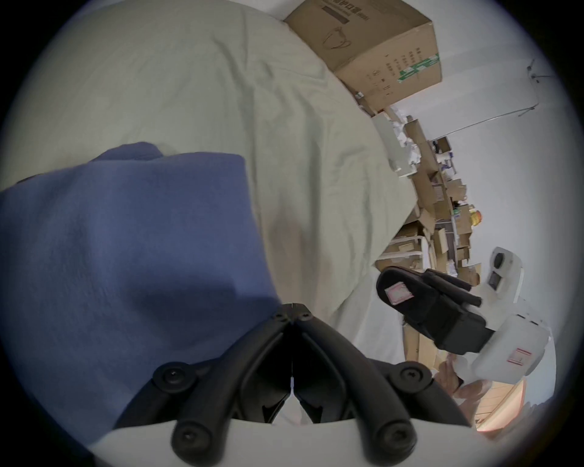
Prompt: Identify the one closer to the camera: the spot at (439, 218) or the spot at (282, 112).
Response: the spot at (282, 112)

Prompt: What margin of depth does the spot at (402, 246) have over the spot at (286, 115), in m? Roughly is fine.
Response: 0.87 m

Prompt: The spot at (395, 248) is further than the spot at (365, 162) by how much, in m? Roughly is fine.
Response: 0.76 m

Prompt: Tell me the distance from the viewpoint to the spot at (267, 248). I need it in m. Roughly is fine.
Response: 0.14 m

